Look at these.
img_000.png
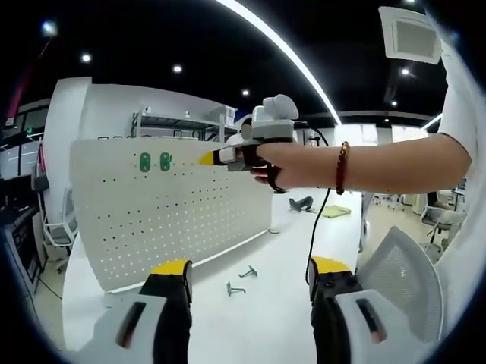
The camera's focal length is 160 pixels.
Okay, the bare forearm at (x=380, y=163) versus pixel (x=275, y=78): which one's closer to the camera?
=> Closer: the bare forearm at (x=380, y=163)
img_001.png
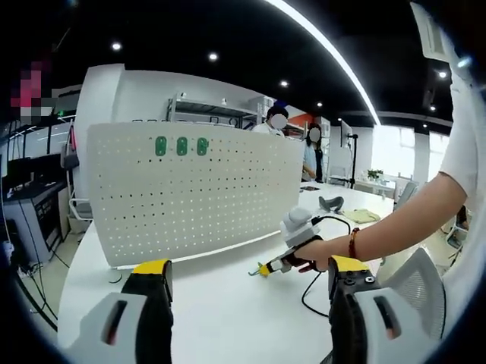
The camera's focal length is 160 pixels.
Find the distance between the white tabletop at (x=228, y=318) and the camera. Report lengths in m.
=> Close to 0.23m.
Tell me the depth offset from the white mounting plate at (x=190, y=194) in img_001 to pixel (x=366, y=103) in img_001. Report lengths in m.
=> Looks like 2.26m.
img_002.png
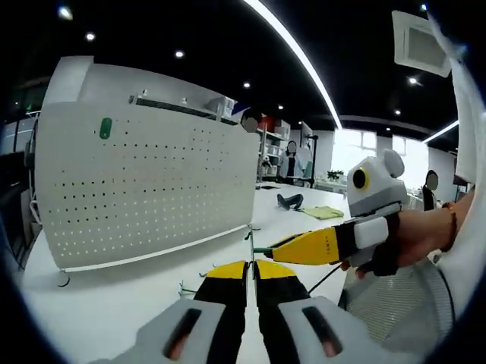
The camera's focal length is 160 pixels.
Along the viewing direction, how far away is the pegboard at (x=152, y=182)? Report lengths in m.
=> 0.33m, roughly.
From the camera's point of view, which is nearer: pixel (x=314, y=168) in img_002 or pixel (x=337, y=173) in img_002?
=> That would be pixel (x=314, y=168) in img_002.
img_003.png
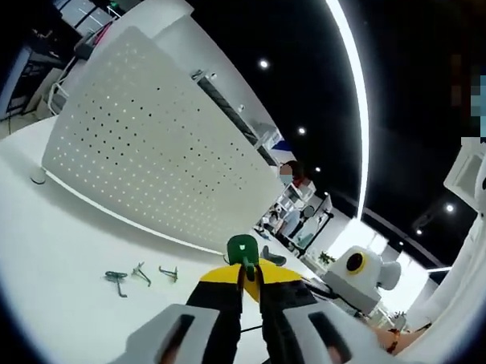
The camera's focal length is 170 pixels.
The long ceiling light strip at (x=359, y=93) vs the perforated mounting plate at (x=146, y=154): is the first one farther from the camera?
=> Yes
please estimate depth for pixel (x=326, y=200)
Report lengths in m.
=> It's about 1.99m away.
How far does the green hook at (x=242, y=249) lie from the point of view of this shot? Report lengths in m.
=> Approximately 0.13m.
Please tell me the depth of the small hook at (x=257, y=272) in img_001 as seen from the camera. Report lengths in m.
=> About 0.39m from the camera.
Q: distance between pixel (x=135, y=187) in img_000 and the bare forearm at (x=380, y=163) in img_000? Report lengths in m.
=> I get 0.44m.
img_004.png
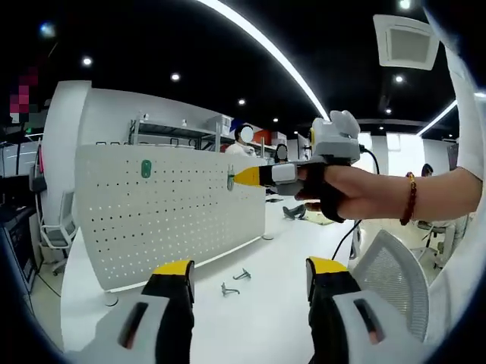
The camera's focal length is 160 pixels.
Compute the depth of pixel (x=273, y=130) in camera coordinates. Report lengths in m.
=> Estimated at 5.35m.
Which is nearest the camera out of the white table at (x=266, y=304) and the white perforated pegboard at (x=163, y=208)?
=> The white table, I think.
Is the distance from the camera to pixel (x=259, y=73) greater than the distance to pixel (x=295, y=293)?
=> Yes
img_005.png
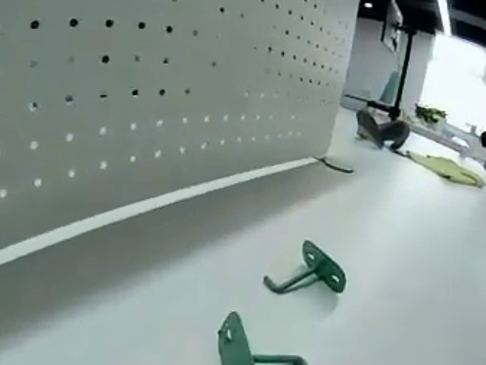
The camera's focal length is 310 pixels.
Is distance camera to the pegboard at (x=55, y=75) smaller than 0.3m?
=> Yes
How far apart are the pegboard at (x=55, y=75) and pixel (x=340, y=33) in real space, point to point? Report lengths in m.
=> It comes to 0.39m.
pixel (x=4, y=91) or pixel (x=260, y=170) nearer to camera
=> Going with pixel (x=4, y=91).
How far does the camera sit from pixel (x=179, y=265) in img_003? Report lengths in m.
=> 0.39m or so.
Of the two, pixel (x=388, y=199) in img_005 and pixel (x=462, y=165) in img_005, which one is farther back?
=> Pixel (x=462, y=165) in img_005, by depth.
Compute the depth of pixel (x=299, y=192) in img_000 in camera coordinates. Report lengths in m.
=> Estimated at 1.71m.
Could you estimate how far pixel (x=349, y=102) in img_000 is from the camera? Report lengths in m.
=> I'd say 3.58m.
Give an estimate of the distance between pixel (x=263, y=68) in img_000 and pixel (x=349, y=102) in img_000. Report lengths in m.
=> The distance is about 2.84m.
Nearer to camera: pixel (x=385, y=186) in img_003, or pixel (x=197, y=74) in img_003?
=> Going with pixel (x=197, y=74) in img_003.
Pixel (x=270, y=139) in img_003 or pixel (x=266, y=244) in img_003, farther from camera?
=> Pixel (x=270, y=139) in img_003 sits farther back.
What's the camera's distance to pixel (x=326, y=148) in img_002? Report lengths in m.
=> Estimated at 5.18m.
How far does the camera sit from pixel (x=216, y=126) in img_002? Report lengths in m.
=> The depth is 0.45m.
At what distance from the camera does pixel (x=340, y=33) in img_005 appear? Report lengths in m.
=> Around 0.41m.
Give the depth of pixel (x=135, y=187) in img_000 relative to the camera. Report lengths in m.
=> Looks like 0.30m.
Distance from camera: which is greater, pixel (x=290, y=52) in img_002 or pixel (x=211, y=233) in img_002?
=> It would be pixel (x=290, y=52) in img_002.
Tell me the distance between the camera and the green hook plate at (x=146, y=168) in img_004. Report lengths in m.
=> About 0.34m.
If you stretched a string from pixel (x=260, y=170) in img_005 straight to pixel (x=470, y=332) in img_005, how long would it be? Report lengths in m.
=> ~0.30m
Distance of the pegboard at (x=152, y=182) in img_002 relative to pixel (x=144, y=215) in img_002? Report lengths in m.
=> My estimate is 0.08m.
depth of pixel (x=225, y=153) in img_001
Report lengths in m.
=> It's about 0.42m away.
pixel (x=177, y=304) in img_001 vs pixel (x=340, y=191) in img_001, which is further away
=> pixel (x=340, y=191) in img_001
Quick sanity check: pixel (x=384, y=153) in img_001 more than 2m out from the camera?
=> Yes
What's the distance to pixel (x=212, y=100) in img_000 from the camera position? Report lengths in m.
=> Its depth is about 3.31m.
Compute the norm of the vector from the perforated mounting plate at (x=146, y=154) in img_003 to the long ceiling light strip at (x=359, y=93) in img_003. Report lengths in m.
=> Roughly 2.01m in a straight line.
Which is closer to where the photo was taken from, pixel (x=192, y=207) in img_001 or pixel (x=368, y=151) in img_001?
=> It looks like pixel (x=192, y=207) in img_001 is nearer.
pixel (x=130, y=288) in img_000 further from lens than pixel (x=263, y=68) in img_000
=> No
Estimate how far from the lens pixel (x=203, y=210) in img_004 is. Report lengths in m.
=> Looks like 0.49m.
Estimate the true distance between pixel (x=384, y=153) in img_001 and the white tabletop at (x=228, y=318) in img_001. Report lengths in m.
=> 6.02m or so.
